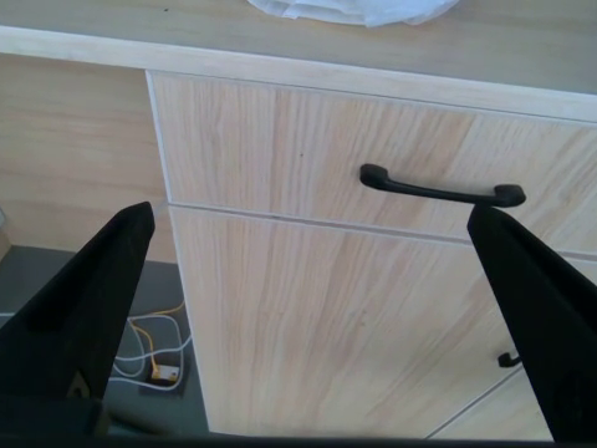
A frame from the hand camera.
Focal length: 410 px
the surface at <287, 364> camera range: 62.9 cm
the surface at <557, 315> observed depth: 9.0 cm
the surface at <70, 164> observed depth: 102.1 cm
the surface at <421, 19> depth (from camera): 30.1 cm
line length the surface at <42, 146> to the surface at <287, 364>: 81.9 cm
